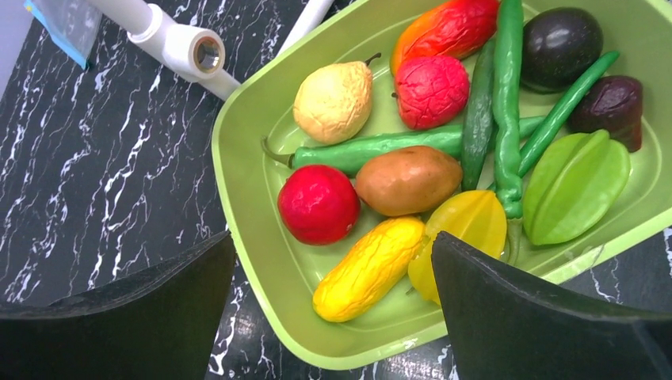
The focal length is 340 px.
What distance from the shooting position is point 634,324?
4.8cm

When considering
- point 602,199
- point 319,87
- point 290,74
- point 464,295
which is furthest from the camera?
point 290,74

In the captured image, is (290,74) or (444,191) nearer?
(444,191)

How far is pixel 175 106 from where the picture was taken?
1.567 feet

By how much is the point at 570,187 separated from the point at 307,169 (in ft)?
0.673

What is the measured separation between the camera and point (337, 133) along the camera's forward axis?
328 mm

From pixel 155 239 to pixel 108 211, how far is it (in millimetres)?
101

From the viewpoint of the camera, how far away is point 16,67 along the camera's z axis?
0.646 metres

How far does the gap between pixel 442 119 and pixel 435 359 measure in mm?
210

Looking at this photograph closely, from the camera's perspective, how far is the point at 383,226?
11.56 inches

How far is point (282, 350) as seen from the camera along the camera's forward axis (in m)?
0.340

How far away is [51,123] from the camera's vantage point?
0.566m

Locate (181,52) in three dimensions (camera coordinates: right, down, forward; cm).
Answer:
(-11.8, -10.7, 25.9)

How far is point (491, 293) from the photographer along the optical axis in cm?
9.2

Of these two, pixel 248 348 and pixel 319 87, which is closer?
pixel 319 87

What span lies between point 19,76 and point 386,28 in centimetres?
70.6

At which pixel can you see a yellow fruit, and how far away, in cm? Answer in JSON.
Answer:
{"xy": [368, 270], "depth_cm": 28.1}

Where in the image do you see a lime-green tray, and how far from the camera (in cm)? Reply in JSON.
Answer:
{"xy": [238, 198], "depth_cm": 32.0}

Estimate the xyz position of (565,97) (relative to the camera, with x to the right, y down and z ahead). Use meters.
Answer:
(0.185, -0.077, 0.274)
